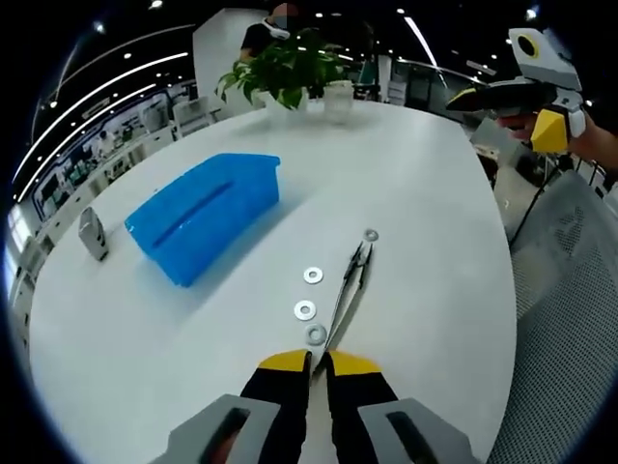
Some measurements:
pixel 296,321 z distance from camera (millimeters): 141
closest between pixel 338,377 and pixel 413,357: pixel 338,377
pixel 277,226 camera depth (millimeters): 210
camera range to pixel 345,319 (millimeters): 141
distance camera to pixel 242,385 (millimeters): 107
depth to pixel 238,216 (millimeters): 190
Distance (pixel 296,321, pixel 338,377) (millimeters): 68
